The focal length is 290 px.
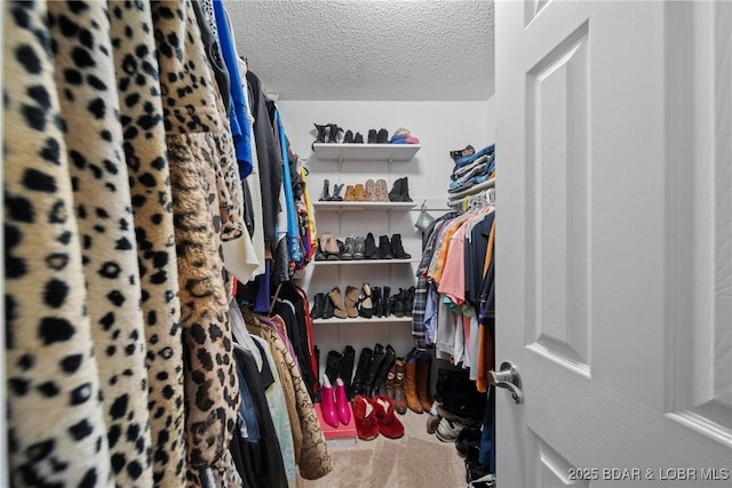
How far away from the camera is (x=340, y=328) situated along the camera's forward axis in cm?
217

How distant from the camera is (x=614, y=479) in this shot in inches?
16.3

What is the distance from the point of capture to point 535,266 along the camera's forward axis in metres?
0.56

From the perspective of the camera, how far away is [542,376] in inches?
21.1

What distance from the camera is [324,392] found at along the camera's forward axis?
1758 mm

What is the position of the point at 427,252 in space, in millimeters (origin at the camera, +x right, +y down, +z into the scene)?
(352, 46, 1668)

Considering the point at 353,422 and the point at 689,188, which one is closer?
the point at 689,188

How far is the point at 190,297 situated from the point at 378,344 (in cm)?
193

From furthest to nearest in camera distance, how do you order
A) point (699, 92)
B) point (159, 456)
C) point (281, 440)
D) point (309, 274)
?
1. point (309, 274)
2. point (281, 440)
3. point (699, 92)
4. point (159, 456)

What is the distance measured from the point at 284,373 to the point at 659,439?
39.4 inches

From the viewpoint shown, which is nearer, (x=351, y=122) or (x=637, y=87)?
(x=637, y=87)

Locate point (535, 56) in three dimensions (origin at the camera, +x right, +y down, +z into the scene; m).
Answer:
(0.32, -0.35, 0.55)

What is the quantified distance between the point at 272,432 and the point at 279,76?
188 cm

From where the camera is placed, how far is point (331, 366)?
6.72ft

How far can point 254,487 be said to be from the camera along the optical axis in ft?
2.40

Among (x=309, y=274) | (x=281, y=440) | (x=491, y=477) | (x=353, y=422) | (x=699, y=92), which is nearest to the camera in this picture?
(x=699, y=92)

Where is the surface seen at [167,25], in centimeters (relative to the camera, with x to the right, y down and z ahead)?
(-19, -20, 27)

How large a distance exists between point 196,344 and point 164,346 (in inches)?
3.2

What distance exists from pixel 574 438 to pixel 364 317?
158 cm

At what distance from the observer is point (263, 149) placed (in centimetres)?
89

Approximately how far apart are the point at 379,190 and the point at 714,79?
1733 millimetres

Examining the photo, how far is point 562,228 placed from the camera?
1.62 ft

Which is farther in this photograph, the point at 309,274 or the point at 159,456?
the point at 309,274
